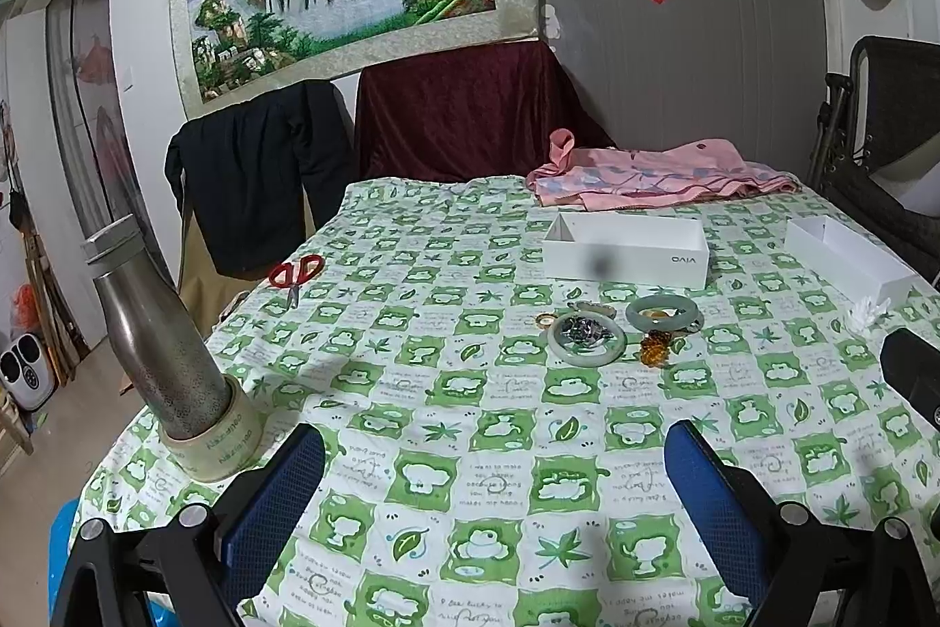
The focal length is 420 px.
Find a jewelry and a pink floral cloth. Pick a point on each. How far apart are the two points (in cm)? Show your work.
Jewelry: at (595, 332), depth: about 37.3 cm
Pink floral cloth: at (708, 169), depth: about 72.6 cm
Difference across the image: about 44.5 cm
Depth difference = 72.6 - 37.3 = 35.3 cm
Total distance = sqrt(difference across the image^2 + depth difference^2) = sqrt(44.5^2 + 35.3^2) = 56.8 cm
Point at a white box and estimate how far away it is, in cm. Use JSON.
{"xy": [606, 246], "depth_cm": 43.6}
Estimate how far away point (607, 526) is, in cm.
21.8
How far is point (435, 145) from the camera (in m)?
0.838
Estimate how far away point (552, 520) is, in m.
0.227
